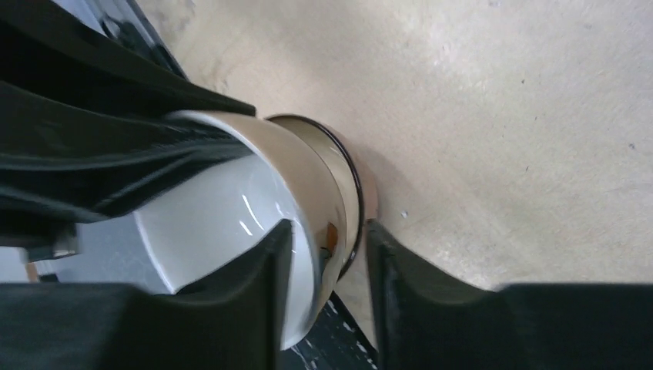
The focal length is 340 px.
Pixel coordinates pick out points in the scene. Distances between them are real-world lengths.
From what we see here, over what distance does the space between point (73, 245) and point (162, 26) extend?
0.37m

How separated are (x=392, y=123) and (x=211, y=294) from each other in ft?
0.70

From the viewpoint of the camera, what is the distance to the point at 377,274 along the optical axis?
10.6 centimetres

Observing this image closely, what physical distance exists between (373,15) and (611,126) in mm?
175

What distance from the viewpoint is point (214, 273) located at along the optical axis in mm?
87

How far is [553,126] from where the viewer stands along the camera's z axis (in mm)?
200

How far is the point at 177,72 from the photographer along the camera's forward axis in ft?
1.32

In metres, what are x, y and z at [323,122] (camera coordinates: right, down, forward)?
(-0.009, -0.059, 0.291)

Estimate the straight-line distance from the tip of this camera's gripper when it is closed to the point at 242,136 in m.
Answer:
0.06

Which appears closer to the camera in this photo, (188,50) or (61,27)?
(61,27)

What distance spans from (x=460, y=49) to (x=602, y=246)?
0.491 ft

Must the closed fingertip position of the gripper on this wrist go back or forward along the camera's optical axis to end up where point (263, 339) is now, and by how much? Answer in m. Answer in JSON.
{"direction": "back", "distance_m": 0.066}

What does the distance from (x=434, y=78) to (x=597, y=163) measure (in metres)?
0.11

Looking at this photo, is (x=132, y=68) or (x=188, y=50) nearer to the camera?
(x=132, y=68)

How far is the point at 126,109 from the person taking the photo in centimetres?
12.5

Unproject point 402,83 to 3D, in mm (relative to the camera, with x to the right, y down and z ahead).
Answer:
(52, -80, 250)

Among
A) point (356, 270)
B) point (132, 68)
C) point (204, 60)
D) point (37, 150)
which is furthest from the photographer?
point (204, 60)

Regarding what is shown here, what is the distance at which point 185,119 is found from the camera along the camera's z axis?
0.13 metres

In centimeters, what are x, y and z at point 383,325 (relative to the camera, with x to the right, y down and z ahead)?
(1.5, 4.0, 9.9)

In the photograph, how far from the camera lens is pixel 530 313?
0.03 metres

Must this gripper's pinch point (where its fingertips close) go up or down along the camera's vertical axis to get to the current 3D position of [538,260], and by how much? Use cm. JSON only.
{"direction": "down", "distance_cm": 2.9}

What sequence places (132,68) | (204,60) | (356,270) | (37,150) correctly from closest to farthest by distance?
1. (37,150)
2. (132,68)
3. (356,270)
4. (204,60)

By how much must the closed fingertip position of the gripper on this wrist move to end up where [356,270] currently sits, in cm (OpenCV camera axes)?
(2.2, 5.2, 13.2)

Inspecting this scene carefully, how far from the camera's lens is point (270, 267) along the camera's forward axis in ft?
0.31

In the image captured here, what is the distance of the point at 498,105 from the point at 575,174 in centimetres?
6.2

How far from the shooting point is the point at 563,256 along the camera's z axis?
20.2cm

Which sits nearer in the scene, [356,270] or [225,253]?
[225,253]
